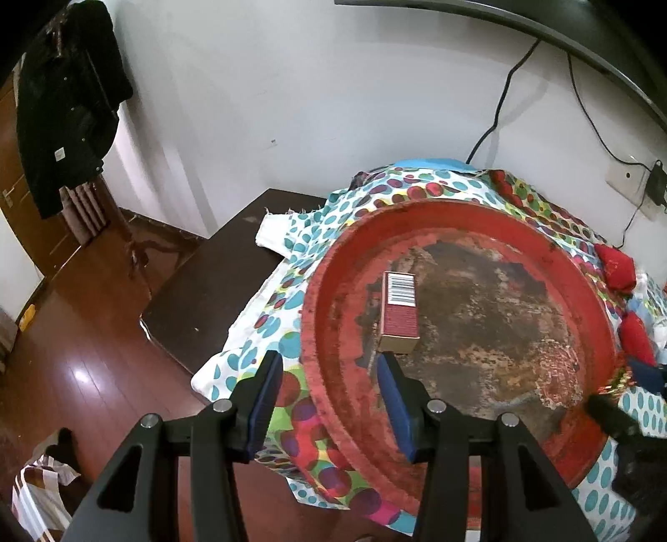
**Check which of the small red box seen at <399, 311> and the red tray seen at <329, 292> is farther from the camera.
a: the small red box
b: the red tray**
b: the red tray

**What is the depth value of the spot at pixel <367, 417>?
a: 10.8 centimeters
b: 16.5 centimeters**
b: 16.5 centimeters

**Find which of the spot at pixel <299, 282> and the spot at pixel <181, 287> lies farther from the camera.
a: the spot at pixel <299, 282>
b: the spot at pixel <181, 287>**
b: the spot at pixel <181, 287>

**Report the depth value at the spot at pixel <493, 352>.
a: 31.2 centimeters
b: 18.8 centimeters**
b: 18.8 centimeters

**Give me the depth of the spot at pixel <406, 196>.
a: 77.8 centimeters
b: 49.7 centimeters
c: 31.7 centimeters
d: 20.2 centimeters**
c: 31.7 centimeters

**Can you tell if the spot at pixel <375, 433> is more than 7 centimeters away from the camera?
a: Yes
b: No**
a: Yes

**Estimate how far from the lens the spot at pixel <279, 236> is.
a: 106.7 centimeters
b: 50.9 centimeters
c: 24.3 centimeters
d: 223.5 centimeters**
b: 50.9 centimeters

